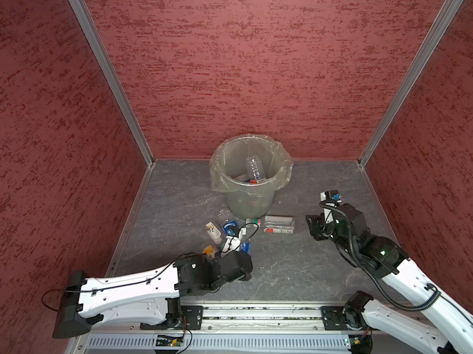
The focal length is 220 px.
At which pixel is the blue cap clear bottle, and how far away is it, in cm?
(254, 164), 99.9 cm
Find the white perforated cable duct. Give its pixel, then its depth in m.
(195, 344), 0.716 m
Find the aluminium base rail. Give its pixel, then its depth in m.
(224, 320), 0.765 m
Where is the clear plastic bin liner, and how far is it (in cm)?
(263, 167), 98.2 cm
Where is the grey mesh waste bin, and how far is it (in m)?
(263, 167), 0.982 m
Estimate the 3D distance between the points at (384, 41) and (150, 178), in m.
1.19
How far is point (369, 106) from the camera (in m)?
1.01
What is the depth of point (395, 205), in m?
1.01
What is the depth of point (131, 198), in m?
1.11
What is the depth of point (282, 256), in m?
0.90
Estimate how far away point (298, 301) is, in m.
0.81
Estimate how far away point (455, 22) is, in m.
0.72
